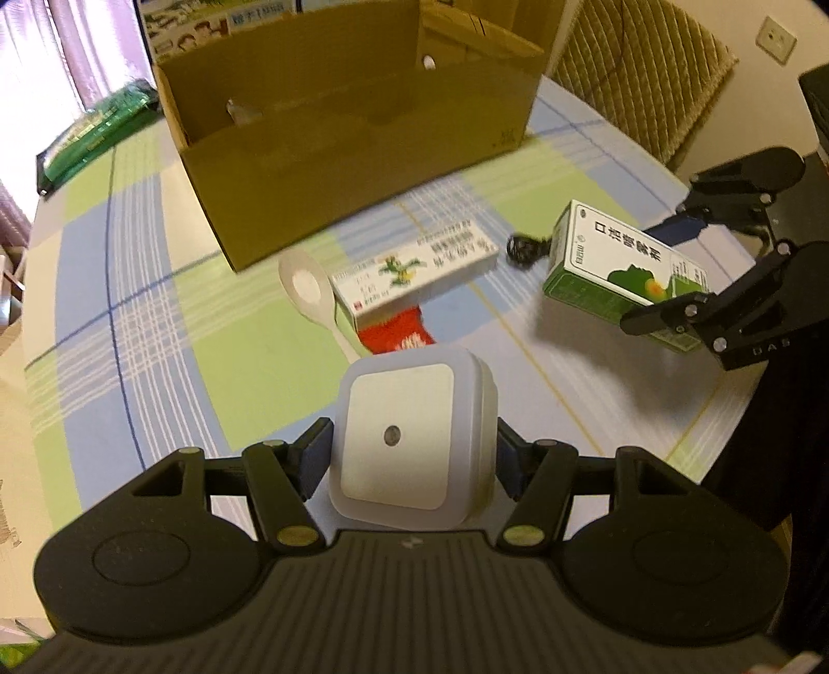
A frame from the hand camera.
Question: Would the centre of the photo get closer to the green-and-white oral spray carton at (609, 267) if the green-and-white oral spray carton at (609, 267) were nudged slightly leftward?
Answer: yes

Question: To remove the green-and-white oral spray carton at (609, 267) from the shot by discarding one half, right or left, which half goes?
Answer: right

